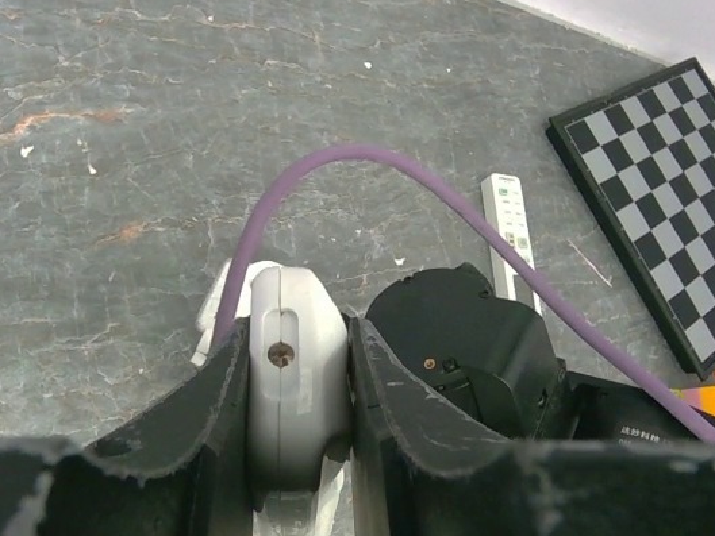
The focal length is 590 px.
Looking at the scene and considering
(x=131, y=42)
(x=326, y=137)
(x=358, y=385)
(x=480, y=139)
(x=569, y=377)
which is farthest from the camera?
(x=480, y=139)

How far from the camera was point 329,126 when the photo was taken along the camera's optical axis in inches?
21.08

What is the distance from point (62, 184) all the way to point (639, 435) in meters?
0.40

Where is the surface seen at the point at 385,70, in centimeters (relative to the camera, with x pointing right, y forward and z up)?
(2.7, 58.5, 19.7)

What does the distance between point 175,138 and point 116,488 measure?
46.1 centimetres

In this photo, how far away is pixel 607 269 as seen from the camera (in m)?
0.64

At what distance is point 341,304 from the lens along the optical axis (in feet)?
1.60

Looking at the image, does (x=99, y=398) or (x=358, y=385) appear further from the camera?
(x=99, y=398)

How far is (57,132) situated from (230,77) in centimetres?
15.5

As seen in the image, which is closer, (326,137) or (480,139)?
(326,137)

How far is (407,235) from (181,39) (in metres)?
0.26

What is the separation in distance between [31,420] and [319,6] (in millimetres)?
450

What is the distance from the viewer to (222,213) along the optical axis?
1.526 feet

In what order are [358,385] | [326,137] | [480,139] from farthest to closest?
[480,139]
[326,137]
[358,385]

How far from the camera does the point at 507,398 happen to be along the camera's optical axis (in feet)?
0.71

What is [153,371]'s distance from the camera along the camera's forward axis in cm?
40.8

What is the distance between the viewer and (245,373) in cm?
10.8

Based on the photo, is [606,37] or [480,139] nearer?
[480,139]

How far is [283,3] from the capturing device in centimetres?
55.3

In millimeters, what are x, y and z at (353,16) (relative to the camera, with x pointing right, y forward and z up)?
(-5, 586, 254)

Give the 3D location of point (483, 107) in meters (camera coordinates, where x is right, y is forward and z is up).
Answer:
(0.132, 0.628, 0.171)

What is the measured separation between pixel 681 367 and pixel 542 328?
1.618 feet

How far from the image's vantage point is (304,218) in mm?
497
